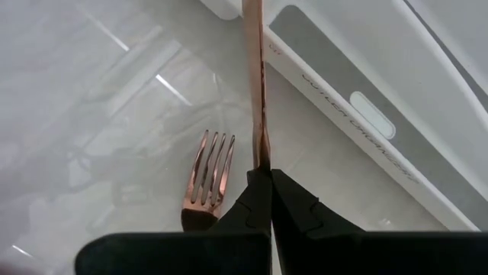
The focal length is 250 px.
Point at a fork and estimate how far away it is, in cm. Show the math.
Position in the image: (202, 205)
Endpoints: (189, 179), (226, 187)
Apparent size = √((226 − 189)² + (187 − 179)²) = 38 px
Real size ≈ 2.3 cm
Distance = focal length × real size / apparent size = 250 × 2.3 / 38 = 15.1 cm
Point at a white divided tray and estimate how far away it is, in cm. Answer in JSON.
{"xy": [360, 53], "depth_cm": 16.3}
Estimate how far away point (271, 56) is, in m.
0.146
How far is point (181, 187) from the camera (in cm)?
15.1
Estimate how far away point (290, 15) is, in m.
0.151
